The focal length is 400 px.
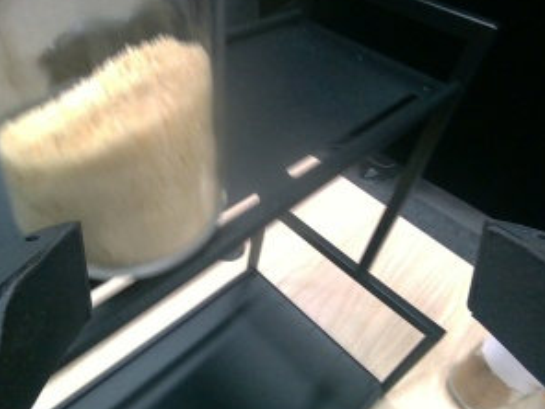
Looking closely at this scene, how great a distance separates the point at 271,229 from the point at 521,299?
19.48 inches

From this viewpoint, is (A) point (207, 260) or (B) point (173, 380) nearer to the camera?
(A) point (207, 260)

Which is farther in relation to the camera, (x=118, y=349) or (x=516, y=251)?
(x=118, y=349)

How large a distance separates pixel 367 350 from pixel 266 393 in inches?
5.24

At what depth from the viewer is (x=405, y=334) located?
1.616 feet

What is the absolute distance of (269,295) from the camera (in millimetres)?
489

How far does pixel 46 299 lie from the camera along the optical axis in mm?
74

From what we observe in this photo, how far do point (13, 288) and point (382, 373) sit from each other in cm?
45.6

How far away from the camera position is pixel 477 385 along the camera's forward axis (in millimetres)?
411

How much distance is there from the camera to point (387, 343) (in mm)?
479

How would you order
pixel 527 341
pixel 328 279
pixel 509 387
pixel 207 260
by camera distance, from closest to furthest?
pixel 527 341, pixel 207 260, pixel 509 387, pixel 328 279

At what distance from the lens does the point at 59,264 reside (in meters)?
0.08

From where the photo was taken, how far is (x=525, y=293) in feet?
0.28

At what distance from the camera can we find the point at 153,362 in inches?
16.02

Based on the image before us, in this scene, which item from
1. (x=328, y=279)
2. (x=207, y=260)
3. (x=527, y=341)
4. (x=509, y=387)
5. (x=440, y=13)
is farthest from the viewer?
(x=328, y=279)

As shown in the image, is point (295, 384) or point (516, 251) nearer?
point (516, 251)

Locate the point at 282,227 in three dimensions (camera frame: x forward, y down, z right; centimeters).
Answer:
(58.2, 3.3, 1.3)

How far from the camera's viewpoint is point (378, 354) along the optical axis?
1.531ft

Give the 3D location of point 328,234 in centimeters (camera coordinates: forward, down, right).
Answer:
(59.0, 4.4, 8.0)

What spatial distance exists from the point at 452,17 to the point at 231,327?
0.36 metres

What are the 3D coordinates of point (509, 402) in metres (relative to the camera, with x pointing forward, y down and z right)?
(0.402, 0.192, 0.227)

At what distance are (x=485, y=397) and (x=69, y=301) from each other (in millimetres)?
447
